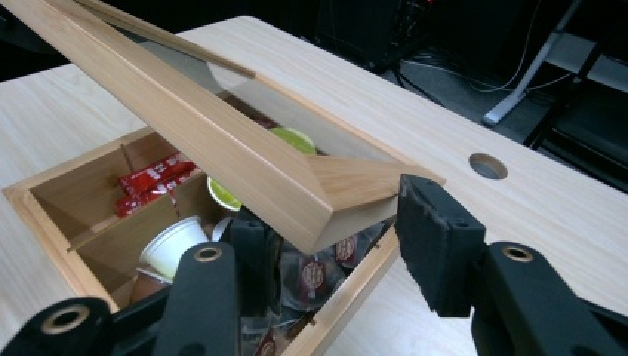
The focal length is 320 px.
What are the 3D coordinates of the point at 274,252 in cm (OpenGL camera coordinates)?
(-0.9, -1.8, -7.8)

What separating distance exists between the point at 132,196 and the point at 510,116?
1.920 m

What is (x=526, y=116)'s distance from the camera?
1736mm

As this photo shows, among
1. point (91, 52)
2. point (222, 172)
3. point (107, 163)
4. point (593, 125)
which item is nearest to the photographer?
point (222, 172)

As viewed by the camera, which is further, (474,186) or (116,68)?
(474,186)

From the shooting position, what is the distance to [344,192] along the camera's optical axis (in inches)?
3.12

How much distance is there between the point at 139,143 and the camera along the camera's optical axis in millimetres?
274

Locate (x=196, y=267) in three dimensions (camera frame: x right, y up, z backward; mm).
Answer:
(-23, -17, -62)

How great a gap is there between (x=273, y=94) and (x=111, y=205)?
0.186 meters

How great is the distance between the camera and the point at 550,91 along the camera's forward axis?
1.850 metres

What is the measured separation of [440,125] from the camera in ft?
1.533

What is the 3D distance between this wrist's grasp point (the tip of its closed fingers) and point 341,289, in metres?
0.105

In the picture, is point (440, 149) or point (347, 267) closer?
point (347, 267)

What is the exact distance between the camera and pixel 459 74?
198.8 centimetres

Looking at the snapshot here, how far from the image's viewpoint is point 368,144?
292mm

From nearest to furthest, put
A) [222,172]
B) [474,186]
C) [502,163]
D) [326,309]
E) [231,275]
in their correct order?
1. [231,275]
2. [222,172]
3. [326,309]
4. [474,186]
5. [502,163]

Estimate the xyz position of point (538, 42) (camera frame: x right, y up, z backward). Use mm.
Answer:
(1201, 726, -1696)

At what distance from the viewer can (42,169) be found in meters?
0.332

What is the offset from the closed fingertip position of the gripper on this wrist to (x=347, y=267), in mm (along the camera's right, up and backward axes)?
(15, -55, -115)

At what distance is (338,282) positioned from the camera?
21.2cm

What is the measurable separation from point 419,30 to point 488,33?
0.520 m

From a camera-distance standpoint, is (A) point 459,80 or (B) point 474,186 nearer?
(B) point 474,186

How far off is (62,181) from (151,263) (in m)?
0.094

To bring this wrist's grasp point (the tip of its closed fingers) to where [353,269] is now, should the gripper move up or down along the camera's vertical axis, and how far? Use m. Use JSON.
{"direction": "down", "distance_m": 0.056}

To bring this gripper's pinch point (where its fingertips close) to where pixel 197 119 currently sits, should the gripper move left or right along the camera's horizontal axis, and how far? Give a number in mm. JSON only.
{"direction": "left", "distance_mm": 39}

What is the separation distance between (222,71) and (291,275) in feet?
0.681

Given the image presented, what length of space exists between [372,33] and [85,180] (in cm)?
172.1
